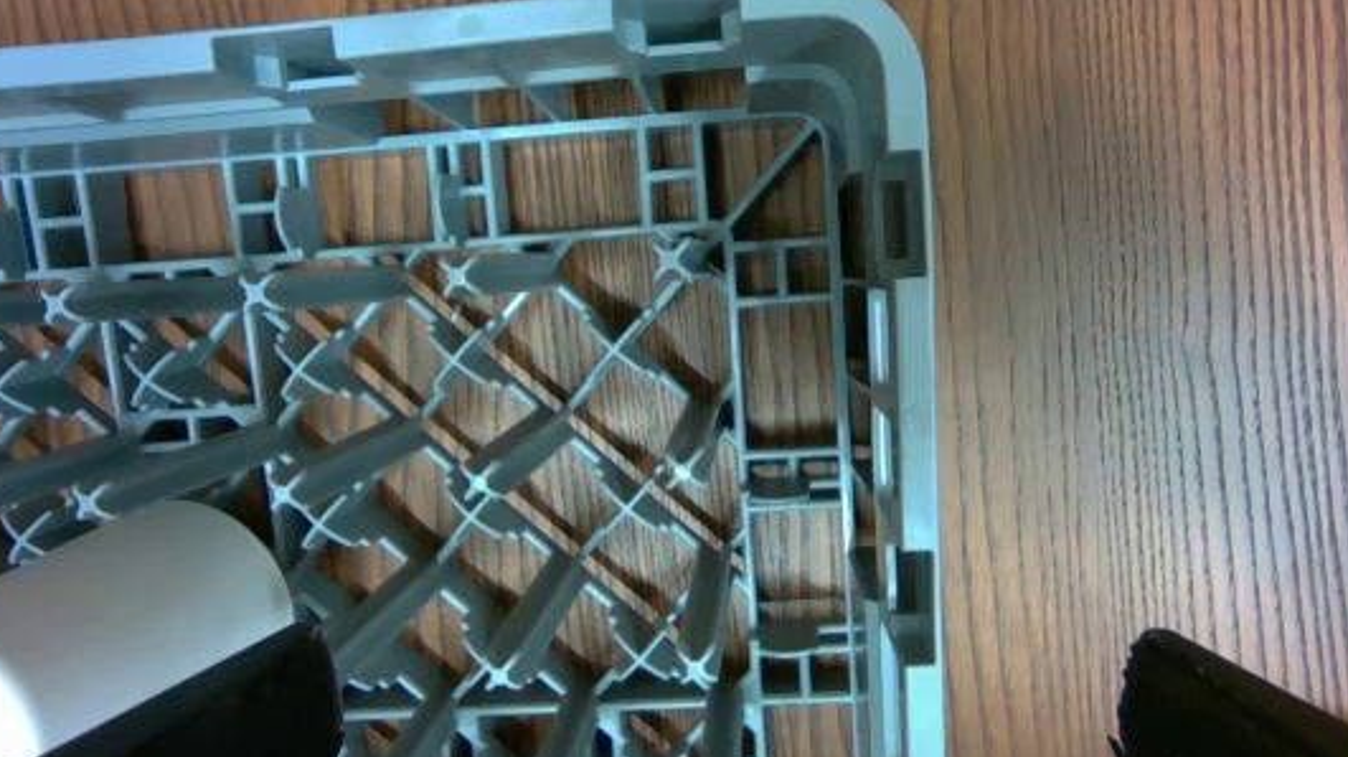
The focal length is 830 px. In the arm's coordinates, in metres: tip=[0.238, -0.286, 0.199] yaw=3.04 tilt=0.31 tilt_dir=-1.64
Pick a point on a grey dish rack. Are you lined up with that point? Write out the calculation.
Grey dish rack: at (257, 102)
Going straight down, the gripper lands at: (735, 401)
Error right in the picture ≈ -0.135 m
Error up in the picture ≈ 0.092 m
Picture right, in the arm's axes = (cos(yaw), sin(yaw)) = (cos(3.04), sin(3.04)) = (-0.995, 0.101)
Picture up, in the arm's axes = (-sin(yaw), cos(yaw)) = (-0.101, -0.995)
Move = error right × picture right + error up × picture up = -0.135 × (-0.995, 0.101) + 0.092 × (-0.101, -0.995) = (0.125, -0.105) m
Goal = tip + move = (0.238, -0.286) + (0.125, -0.105) = (0.363, -0.391) m
Length of the move = √(0.125² + (-0.105)²) = 0.163 m
Lined up (within 0.02 m)? 0.163 ≥ 0.02, so no
